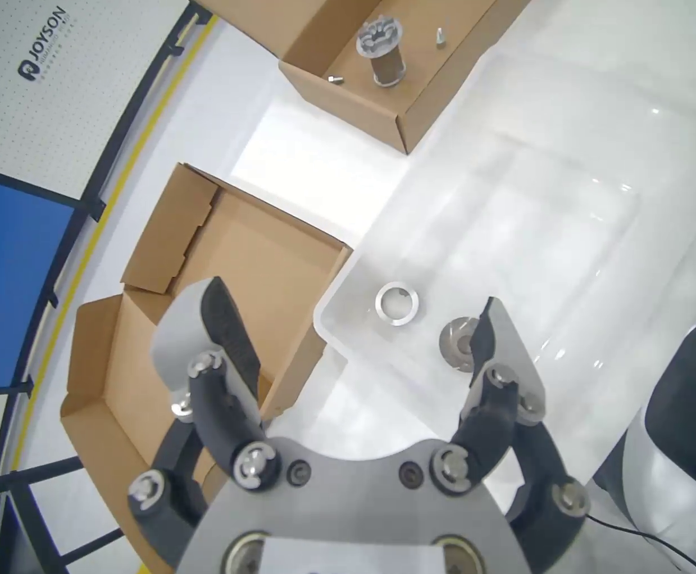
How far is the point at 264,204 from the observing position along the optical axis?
333 mm

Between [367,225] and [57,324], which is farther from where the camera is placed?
[57,324]

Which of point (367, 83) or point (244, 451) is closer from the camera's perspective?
point (244, 451)

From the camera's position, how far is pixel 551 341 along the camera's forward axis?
25.5 cm

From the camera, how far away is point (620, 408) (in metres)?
0.226

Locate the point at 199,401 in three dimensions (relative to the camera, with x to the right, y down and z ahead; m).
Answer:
(-0.042, 0.033, 0.074)

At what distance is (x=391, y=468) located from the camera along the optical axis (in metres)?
0.062

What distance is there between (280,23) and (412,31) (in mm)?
174

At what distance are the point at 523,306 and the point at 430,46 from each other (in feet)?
1.125

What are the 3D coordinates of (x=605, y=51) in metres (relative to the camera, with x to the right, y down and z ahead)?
(0.289, -0.264, 0.264)

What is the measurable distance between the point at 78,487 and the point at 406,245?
1946 millimetres

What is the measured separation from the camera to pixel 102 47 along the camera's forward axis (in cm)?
112.3

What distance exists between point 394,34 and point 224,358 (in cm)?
38.8

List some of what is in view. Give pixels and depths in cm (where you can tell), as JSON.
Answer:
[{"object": "grey flanged bushing", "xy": [456, 342], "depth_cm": 26.5}, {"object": "silver ring", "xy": [396, 303]}, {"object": "clear plastic tray", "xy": [548, 214]}]

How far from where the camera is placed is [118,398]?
1.294 ft

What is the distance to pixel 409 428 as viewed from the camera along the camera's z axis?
11.23 inches

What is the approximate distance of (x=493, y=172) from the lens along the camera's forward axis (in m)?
0.295

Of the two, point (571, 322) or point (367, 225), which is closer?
point (571, 322)
